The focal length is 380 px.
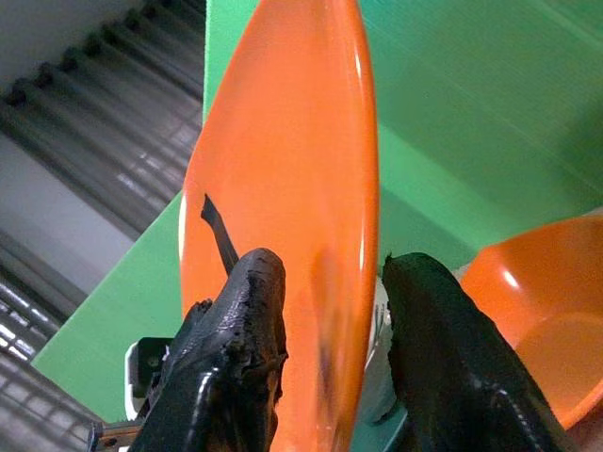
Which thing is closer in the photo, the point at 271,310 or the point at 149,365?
the point at 271,310

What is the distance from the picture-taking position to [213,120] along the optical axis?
0.751ft

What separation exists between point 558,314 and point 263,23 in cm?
32.4

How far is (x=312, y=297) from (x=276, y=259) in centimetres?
3.6

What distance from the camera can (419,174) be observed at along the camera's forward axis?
449mm

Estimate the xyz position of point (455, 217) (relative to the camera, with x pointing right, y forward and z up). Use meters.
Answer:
(0.187, 0.465, 0.005)

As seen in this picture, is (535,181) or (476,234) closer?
(535,181)

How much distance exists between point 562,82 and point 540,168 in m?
0.09

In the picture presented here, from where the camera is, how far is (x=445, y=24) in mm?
312

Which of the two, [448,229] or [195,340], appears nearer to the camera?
[195,340]

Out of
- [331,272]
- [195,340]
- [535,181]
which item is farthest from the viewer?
[535,181]

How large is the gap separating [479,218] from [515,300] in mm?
131

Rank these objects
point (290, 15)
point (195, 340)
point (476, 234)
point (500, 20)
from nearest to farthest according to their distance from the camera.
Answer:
1. point (195, 340)
2. point (290, 15)
3. point (500, 20)
4. point (476, 234)

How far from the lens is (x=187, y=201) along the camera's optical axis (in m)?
0.27

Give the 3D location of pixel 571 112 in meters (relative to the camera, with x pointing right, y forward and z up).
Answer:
(0.216, 0.306, 0.087)

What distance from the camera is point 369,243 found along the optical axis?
85mm

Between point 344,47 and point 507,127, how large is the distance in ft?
1.02

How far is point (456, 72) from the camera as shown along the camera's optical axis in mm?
335

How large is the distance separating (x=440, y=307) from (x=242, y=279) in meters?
0.04

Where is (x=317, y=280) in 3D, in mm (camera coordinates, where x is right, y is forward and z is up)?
(5, 122, -19)

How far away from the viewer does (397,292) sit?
8.6 cm

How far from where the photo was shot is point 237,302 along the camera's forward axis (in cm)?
7.3

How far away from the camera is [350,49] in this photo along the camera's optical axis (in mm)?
93
